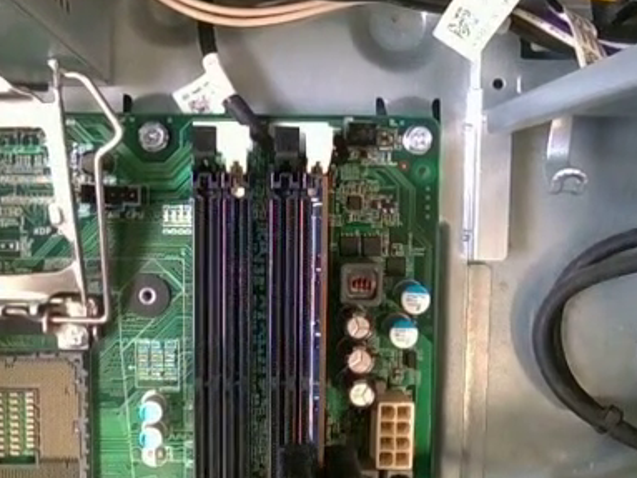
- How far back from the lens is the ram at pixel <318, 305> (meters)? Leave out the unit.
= 0.171
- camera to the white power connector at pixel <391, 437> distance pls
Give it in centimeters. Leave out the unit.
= 17.6
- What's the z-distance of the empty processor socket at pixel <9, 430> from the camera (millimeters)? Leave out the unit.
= 176
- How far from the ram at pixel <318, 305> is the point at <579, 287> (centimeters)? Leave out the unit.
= 8.1
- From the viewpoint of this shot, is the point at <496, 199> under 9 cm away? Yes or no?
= No
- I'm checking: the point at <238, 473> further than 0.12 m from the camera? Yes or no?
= Yes
